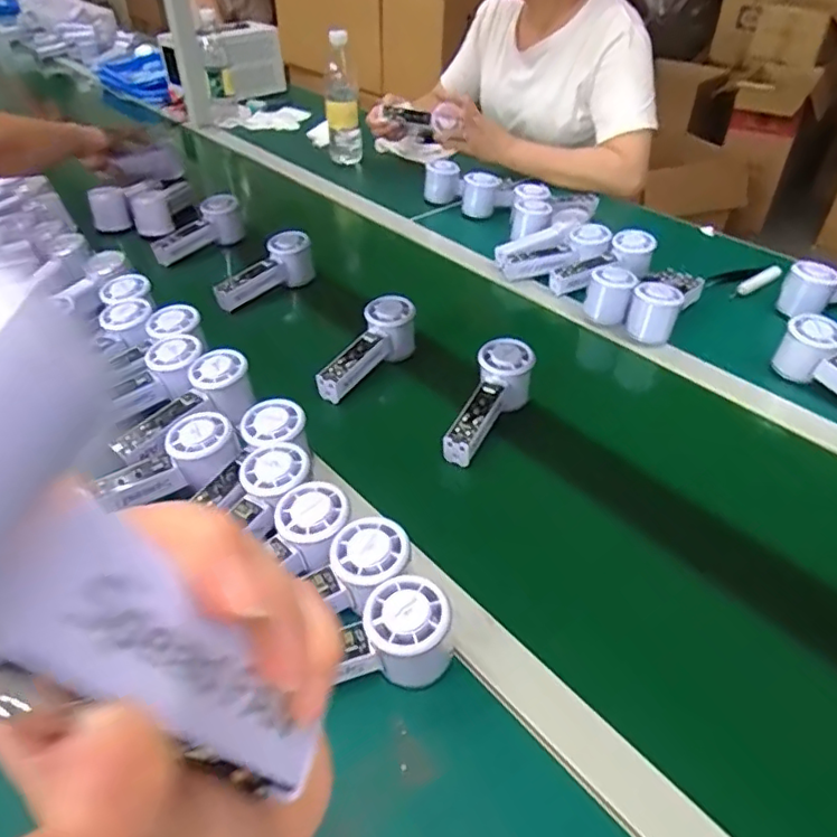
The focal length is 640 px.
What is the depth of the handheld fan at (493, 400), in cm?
64.7
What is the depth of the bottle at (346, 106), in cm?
121.9
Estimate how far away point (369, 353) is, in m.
0.704
